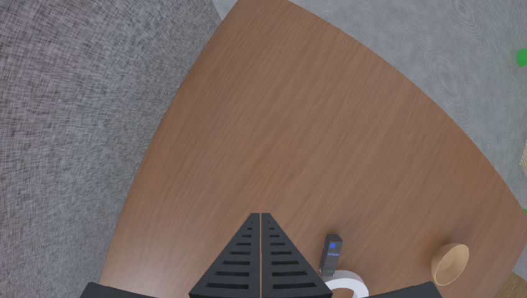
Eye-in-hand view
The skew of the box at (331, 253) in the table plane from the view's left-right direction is 83 deg.
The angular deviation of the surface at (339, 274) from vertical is 0 deg.
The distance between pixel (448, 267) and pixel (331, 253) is 10.9 inches.
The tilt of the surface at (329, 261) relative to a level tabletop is 1 deg.
